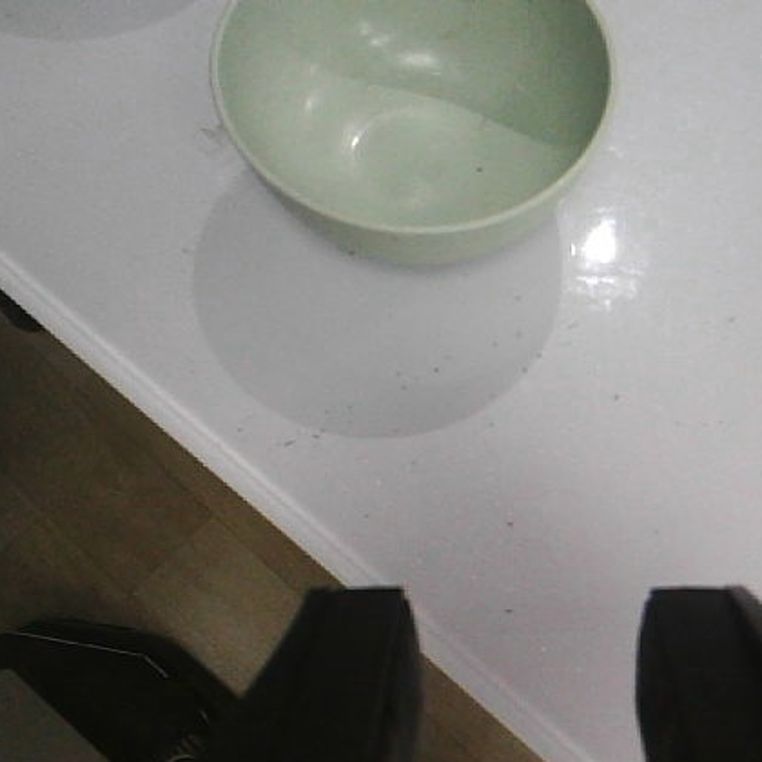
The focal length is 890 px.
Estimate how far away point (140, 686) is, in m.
0.937
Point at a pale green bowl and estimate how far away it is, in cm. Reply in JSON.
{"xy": [427, 127], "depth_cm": 35.6}
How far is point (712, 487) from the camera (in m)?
0.317
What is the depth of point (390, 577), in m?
0.297
